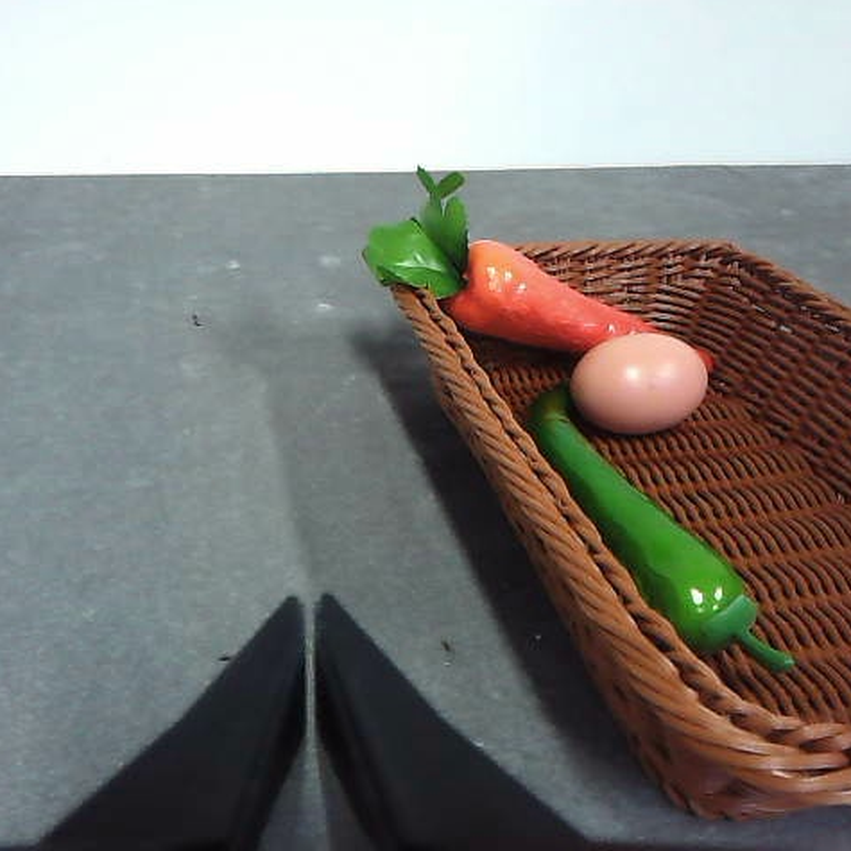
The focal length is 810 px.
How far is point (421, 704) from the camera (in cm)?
8.8
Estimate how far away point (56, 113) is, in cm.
69.8
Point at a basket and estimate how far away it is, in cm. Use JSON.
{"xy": [568, 583], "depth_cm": 21.7}
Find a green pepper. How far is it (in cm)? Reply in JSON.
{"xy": [640, 527], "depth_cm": 26.4}
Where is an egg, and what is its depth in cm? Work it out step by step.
Position in the image: (640, 380)
Edge pixels: (570, 383), (706, 383)
Size in the image = 706 - 570 = 136 px
True size ~ 5.6 cm
Distance = focal length * true size / size in the image = 810 * 5.6 / 136 = 33.4 cm
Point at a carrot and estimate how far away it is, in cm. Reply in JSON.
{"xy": [541, 305], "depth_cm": 37.6}
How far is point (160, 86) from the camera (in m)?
0.699
